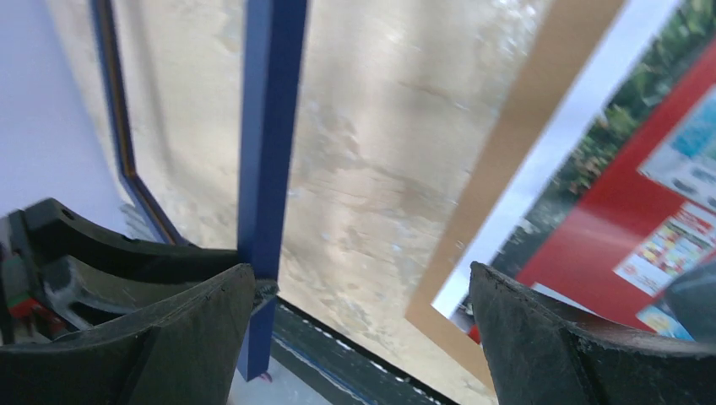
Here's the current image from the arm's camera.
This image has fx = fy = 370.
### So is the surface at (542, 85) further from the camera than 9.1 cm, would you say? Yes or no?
Yes.

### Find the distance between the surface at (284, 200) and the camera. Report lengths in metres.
Roughly 0.207 m.

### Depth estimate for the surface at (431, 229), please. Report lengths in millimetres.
234 mm or so.

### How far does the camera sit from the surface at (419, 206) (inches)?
9.2 in or so.

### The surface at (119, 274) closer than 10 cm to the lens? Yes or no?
No.

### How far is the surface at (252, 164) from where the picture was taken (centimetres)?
18.8 cm from the camera.

